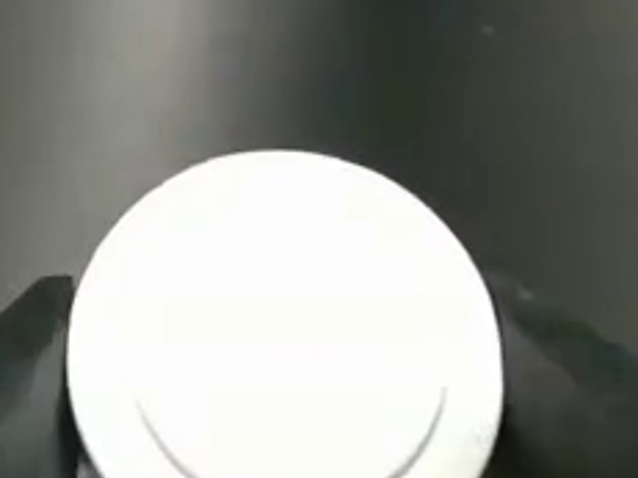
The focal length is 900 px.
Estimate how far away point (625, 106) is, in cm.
24.0
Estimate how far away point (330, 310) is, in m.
0.09
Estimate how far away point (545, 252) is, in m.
0.22
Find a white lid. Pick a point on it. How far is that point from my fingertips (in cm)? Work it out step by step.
Where the fingertips would meet: at (290, 326), depth ≈ 10.9 cm
White lid: at (283, 343), depth ≈ 9.0 cm
Forward = object depth - fingertip depth = 9.0 - 10.9 = -1.9 cm
Right of the fingertips ≈ -0.3 cm
Down from the fingertips ≈ -0.2 cm
Distance = √(forward² + right² + down²) = √((-1.9)² + (-0.3)² + (-0.2)²) = 1.9 cm
